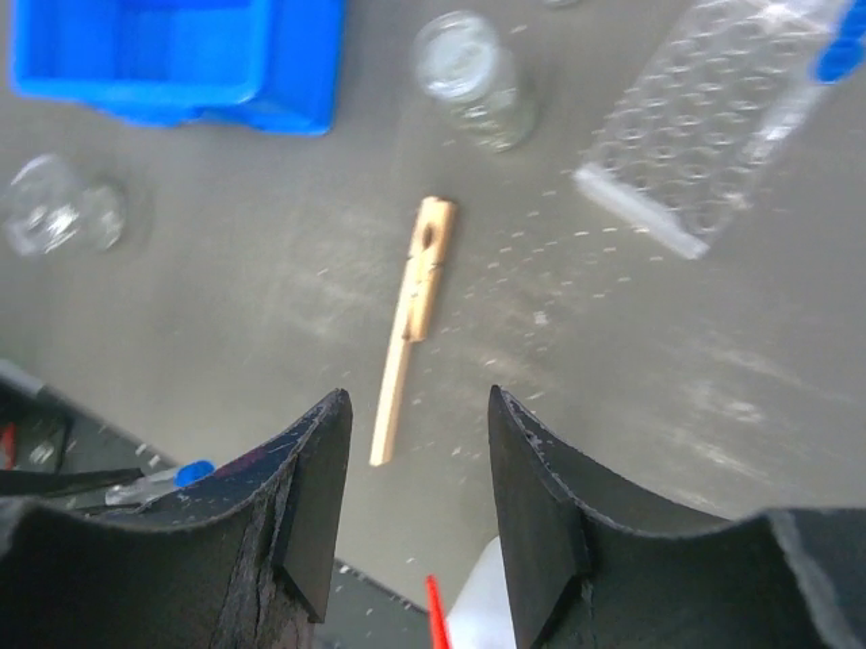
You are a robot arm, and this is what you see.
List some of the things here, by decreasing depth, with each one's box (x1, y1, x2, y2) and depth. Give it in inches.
clear glass flask: [1, 154, 126, 257], 15.2 in
wooden clothespin: [369, 197, 456, 466], 13.1 in
blue plastic bin: [12, 0, 344, 135], 11.3 in
white plastic object: [575, 0, 846, 258], 10.8 in
white plastic object: [447, 537, 516, 649], 9.5 in
clear glass jar: [414, 11, 537, 151], 9.5 in
red stick: [426, 576, 451, 649], 8.3 in
clear tube with blue cap: [744, 0, 866, 165], 7.6 in

